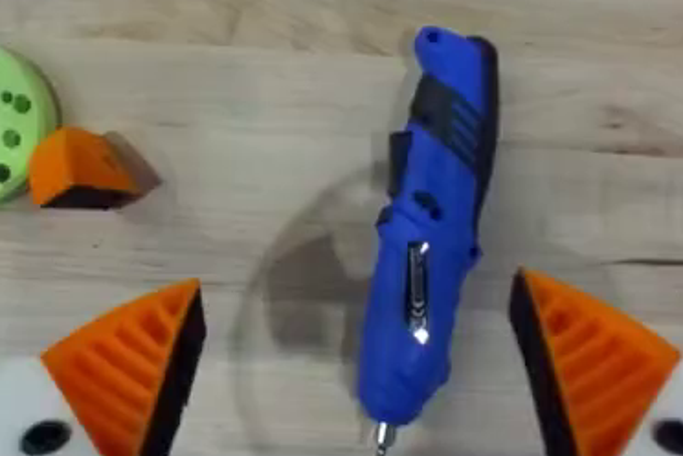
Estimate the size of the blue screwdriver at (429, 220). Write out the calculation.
Actual size ≈ 20.5 cm
Opposite edges: (396, 429), (460, 36)
Size in pixels = √((460 - 396)² + (429 - 36)²) = 398 px
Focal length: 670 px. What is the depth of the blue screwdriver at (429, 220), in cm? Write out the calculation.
Distance = focal length · actual size / size in pixels = 670 · 20.5 / 398 = 34.5 cm
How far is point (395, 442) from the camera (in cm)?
38.7
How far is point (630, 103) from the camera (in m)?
0.375
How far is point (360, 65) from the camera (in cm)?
37.4
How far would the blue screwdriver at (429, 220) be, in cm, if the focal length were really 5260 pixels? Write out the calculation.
Distance = focal length · actual size / size in pixels = 5260 · 20.5 / 398 = 270.9 cm
